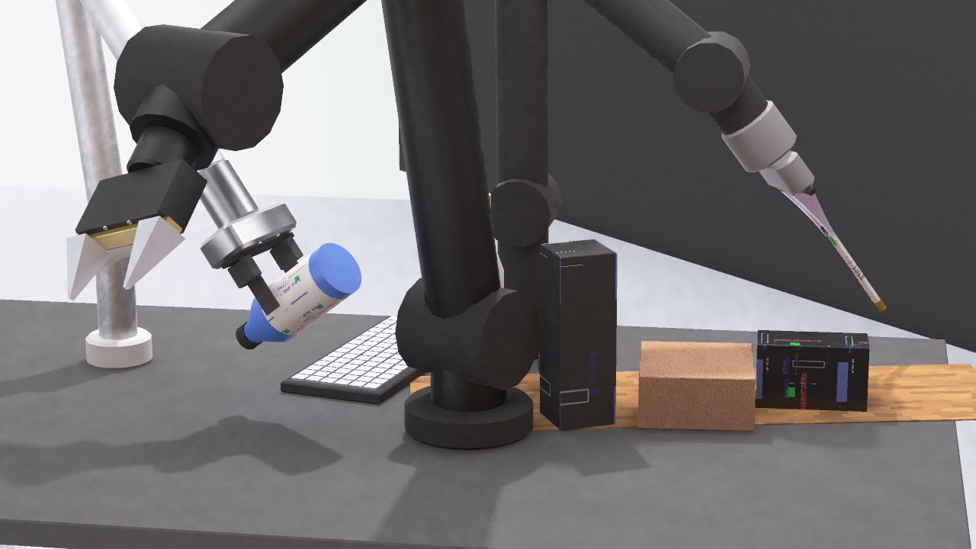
<question>quick q: the keyboard at (357, 369) under 13 ft from the cam? True or false?</question>
<answer>true</answer>
<question>What is the Euclidean distance between the bottle at (303, 296) and the box at (812, 370) (feet)? Reply in plain English.</question>
<answer>About 1.9 ft.</answer>
<question>If I'm looking through this camera, how far away is point (75, 26) (feet)? Reply in plain English.</question>
<answer>Somewhere near 8.3 ft.</answer>
<question>Give me the depth of the box at (812, 370). Answer in feet. Reply in plain English.</question>
<answer>The box at (812, 370) sits about 7.9 ft away.</answer>
<question>Can you measure point (429, 315) to the keyboard at (357, 369) (feet)? Reply in plain English.</question>
<answer>Somewhere around 0.8 ft.</answer>
